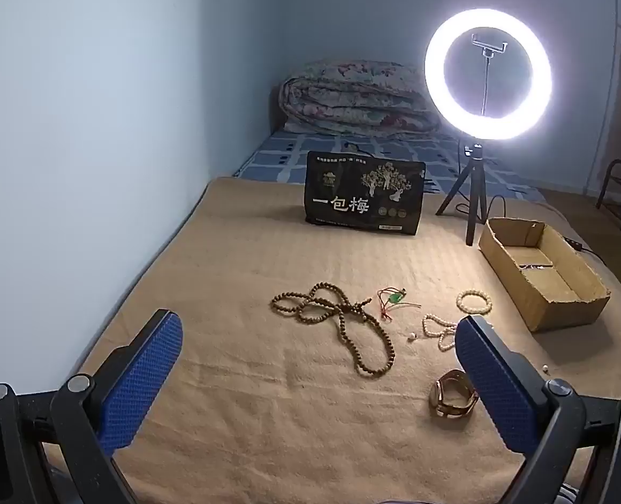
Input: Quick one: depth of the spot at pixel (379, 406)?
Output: 34.2 cm
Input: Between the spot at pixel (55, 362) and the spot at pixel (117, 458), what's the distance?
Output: 15.5 cm
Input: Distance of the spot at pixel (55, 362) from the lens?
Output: 31.4 cm
